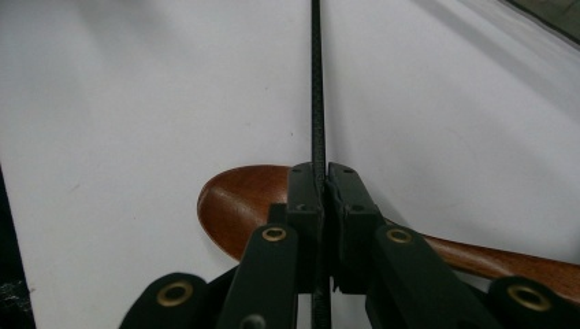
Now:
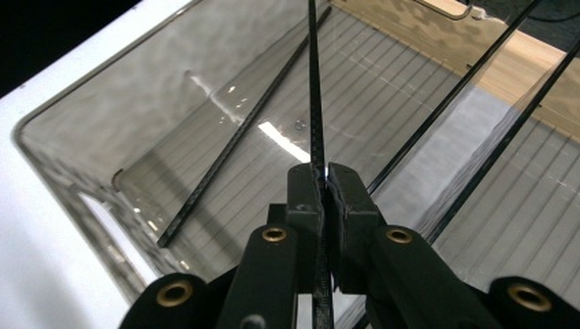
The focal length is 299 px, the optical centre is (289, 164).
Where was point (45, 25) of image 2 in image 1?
out of view
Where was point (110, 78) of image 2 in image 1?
out of view
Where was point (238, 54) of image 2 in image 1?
out of view
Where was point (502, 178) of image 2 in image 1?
out of view
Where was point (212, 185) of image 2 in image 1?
out of view
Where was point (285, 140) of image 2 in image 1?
out of view
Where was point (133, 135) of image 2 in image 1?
out of view
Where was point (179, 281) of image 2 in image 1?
on the gripper
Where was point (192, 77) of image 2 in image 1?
out of view
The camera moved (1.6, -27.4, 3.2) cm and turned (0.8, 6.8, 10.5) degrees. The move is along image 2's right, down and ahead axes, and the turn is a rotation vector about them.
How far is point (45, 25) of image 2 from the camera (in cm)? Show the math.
Same point in image 1: out of view, so can't triangulate
Depth ~ 29.9 cm
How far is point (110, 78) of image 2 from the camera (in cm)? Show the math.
Same point in image 1: out of view, so can't triangulate
Depth ~ 17.3 cm
